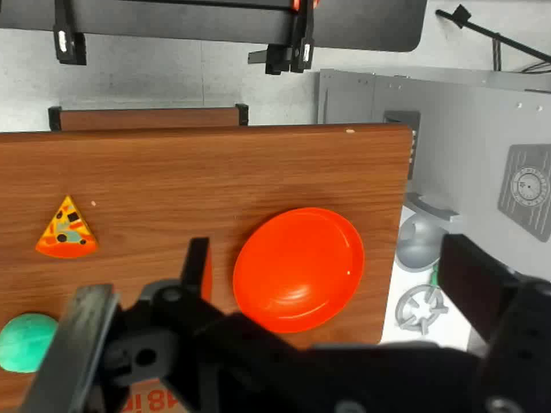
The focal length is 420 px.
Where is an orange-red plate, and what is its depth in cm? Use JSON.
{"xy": [298, 270], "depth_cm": 58.2}
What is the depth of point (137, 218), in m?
0.495
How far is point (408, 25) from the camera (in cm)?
55.2
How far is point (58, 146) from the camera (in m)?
0.445
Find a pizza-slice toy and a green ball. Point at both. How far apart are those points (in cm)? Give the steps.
Pizza-slice toy: at (66, 241), depth ≈ 46.3 cm
Green ball: at (28, 331), depth ≈ 45.8 cm
Difference in the image plane ≈ 10.5 cm
Depth difference = 46.3 - 45.8 = 0.5 cm
Total distance = √(difference in the image plane² + depth difference²) = √(10.5² + 0.5²) = 10.5 cm
